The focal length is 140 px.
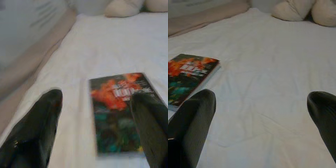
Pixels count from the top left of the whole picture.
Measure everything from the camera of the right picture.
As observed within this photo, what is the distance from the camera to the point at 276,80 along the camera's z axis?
41.4 cm

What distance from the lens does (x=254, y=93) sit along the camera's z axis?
0.363 m

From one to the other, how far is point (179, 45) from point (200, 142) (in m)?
0.572

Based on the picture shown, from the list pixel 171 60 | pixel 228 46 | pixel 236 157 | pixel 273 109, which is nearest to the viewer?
pixel 236 157

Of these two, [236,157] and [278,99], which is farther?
[278,99]

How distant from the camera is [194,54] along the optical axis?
0.496m

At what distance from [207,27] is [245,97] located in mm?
579

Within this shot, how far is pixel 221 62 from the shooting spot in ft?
1.533

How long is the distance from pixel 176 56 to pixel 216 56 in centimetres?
12.6

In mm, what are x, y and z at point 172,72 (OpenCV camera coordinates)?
(-219, -32, 388)

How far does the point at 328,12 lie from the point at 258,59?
73.9 cm

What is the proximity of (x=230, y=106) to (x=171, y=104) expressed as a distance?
0.122 metres

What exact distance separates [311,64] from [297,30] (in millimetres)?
388

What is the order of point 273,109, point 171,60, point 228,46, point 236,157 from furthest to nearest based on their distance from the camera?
point 228,46, point 171,60, point 273,109, point 236,157

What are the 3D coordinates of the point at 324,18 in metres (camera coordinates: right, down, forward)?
(0.485, -0.443, 0.947)

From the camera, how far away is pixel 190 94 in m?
0.324

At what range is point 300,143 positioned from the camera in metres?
0.266

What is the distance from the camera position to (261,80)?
0.407 meters

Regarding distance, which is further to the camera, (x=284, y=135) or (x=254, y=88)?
(x=254, y=88)

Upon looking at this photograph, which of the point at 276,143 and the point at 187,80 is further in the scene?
the point at 187,80

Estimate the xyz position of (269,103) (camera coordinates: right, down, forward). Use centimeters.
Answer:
(4.2, 4.6, 34.0)

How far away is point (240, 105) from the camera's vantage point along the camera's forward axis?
1.074 feet

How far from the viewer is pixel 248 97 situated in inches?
13.69
